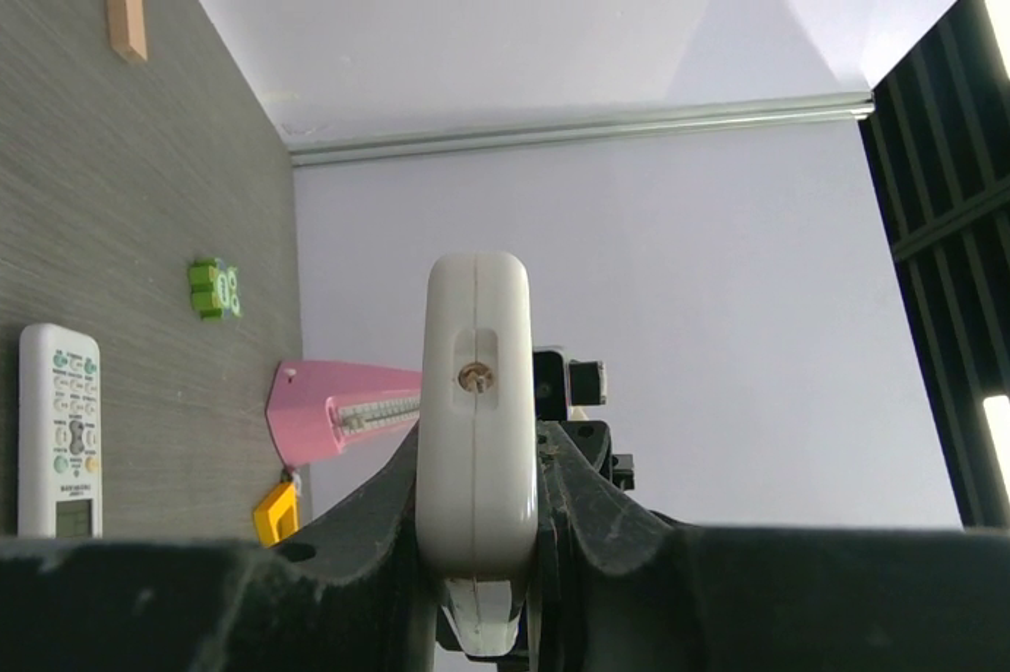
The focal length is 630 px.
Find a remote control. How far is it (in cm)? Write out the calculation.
Position in the image: (59, 351)
Opposite edges: (19, 430), (100, 430)
Size in pixels = 100 - 19 = 81 px
True size ≈ 4.1 cm
Depth = focal length · true size / size in pixels = 630 · 4.1 / 81 = 31.9 cm
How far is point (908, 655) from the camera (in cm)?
3.1
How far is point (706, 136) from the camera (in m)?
1.024
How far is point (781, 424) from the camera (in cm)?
93.2
